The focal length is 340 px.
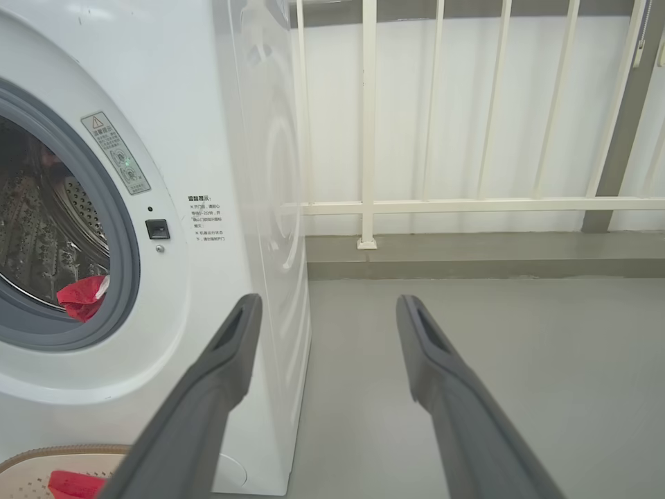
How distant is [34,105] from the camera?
1.083 ft

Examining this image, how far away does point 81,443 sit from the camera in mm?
491

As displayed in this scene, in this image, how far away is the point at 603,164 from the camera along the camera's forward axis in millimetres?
1323

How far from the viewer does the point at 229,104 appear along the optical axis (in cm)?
32.4

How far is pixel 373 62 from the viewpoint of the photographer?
112.4 centimetres

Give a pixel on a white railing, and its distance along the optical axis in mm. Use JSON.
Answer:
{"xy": [499, 204], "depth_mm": 1329}

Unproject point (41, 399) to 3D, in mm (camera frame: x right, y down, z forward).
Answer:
(-433, 222, 460)

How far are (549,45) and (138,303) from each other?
1.455 m

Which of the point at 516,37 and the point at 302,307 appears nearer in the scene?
the point at 302,307

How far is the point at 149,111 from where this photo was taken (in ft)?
1.023

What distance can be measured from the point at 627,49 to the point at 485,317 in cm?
96.4

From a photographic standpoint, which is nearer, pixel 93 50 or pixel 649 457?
pixel 93 50

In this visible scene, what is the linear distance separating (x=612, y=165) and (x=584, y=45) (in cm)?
44.4

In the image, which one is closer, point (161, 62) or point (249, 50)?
point (161, 62)

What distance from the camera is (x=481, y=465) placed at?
57 millimetres

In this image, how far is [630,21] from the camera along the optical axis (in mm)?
1173

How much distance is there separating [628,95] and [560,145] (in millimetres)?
255

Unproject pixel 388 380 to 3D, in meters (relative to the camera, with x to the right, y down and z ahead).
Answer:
(0.138, 0.322, 0.815)
